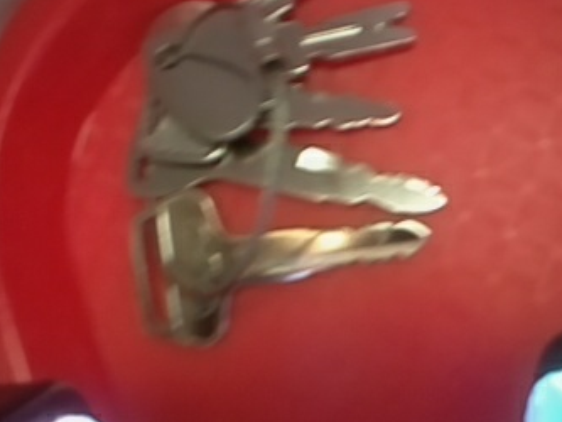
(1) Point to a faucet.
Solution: not in frame
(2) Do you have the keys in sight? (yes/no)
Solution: yes
